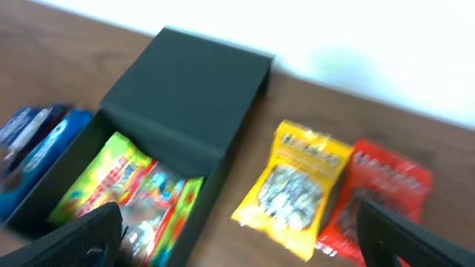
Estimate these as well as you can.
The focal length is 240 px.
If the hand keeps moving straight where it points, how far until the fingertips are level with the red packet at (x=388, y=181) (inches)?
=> 7.9 inches ahead.
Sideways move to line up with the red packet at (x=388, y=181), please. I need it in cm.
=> It's 20.9 centimeters to the right.
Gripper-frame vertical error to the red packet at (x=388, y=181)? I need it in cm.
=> Move the gripper 12.7 centimeters down.
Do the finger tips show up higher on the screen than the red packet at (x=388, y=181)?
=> No.
